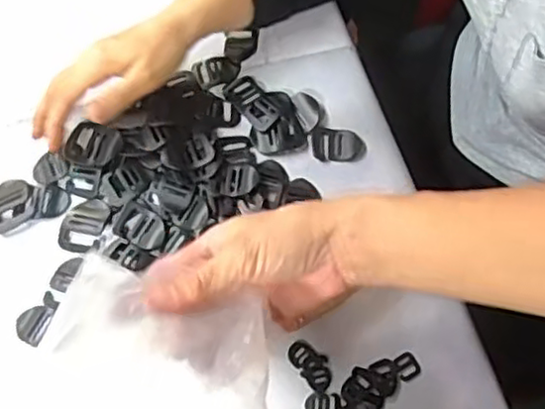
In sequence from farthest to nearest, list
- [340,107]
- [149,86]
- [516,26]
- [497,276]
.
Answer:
1. [340,107]
2. [149,86]
3. [516,26]
4. [497,276]

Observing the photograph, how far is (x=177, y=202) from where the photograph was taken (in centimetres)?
55.6

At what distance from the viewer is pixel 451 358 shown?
0.515 m

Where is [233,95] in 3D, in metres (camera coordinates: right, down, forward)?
(-0.035, -0.099, 0.602)

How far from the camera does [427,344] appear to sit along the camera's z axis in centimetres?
51.9

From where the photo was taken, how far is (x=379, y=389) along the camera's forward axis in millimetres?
506

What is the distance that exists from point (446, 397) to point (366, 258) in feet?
0.656

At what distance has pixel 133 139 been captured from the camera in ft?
1.901

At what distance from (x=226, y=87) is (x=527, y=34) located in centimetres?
27.1

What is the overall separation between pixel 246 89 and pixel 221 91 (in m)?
0.022

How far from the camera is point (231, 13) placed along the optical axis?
568mm

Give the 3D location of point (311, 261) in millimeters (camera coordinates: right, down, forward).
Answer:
(22, 31, 365)

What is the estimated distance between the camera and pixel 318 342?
52.1cm

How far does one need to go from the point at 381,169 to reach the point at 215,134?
14.8 centimetres

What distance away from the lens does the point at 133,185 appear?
0.566 meters

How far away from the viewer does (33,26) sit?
2.152ft

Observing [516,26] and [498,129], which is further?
[498,129]

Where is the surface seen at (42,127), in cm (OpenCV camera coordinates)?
(-18.3, -6.3, 54.7)

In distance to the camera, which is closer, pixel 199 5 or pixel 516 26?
pixel 516 26

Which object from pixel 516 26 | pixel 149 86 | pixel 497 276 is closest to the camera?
pixel 497 276

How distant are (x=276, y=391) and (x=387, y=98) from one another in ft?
0.990

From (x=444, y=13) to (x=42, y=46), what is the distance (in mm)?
439
